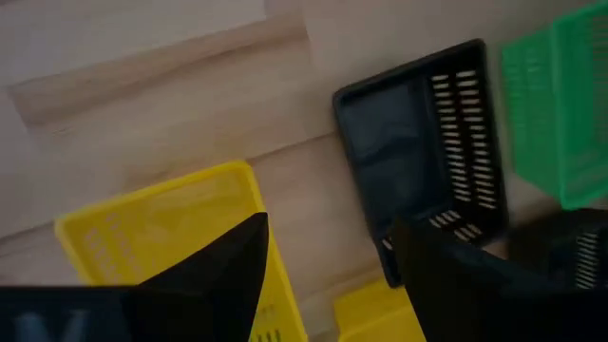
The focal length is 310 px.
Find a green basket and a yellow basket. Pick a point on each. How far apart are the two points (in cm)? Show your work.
Green basket: at (556, 60), depth ≈ 21.6 cm
Yellow basket: at (134, 234), depth ≈ 23.2 cm
Offset in the image plane ≈ 33.3 cm
Depth offset = 23.2 − 21.6 = 1.6 cm
Total distance = √(offset in the image plane² + depth offset²) = √(33.3² + 1.6²) = 33.3 cm
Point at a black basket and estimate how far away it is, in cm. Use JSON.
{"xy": [414, 115], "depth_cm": 25.7}
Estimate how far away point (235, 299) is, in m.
0.07
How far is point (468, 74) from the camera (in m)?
0.22
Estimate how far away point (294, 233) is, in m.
0.27
